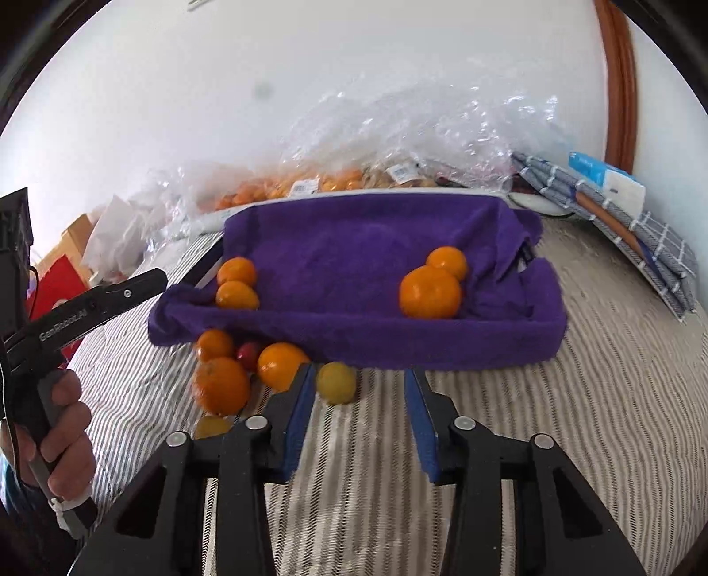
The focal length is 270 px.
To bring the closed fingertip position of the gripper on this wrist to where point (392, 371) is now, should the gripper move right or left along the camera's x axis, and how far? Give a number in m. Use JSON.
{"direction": "right", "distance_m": 0.021}

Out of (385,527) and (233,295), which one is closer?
(385,527)

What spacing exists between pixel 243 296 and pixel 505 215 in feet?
0.871

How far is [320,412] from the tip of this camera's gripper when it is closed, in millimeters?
49

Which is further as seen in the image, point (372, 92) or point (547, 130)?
point (372, 92)

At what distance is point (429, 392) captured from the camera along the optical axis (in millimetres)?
92

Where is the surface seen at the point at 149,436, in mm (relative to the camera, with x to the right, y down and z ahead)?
(-159, 103, 142)

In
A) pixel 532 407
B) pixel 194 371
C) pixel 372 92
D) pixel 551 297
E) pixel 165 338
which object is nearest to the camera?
pixel 532 407

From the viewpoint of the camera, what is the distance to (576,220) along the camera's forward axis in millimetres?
287

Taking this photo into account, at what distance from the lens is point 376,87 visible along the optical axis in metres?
0.353

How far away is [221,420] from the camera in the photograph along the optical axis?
5.44 inches

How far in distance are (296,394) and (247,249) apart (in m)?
0.264

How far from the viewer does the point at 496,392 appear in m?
0.147

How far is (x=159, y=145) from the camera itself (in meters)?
0.426

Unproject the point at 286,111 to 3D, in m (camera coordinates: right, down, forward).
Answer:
(-0.130, -0.340, 0.393)

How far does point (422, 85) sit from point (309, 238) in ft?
1.008

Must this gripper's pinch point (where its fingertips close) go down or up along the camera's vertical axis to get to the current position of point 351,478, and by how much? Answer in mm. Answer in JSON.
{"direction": "down", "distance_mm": 58}

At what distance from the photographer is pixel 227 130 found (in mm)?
416

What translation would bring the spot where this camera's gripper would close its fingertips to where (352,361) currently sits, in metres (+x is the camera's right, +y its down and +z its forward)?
(-0.005, 0.003, 0.045)

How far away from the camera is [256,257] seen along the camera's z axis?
0.302 meters

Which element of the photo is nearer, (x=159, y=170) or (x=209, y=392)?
(x=209, y=392)

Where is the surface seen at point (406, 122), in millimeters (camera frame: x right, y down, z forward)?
(75, -278, 358)

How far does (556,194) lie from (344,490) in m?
0.387

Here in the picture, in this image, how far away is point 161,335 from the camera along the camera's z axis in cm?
21.3

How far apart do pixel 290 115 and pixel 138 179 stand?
17.97 inches

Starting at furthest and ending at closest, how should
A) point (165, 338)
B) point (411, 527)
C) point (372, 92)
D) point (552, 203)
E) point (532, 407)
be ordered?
point (372, 92), point (552, 203), point (165, 338), point (532, 407), point (411, 527)

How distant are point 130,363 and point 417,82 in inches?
21.84
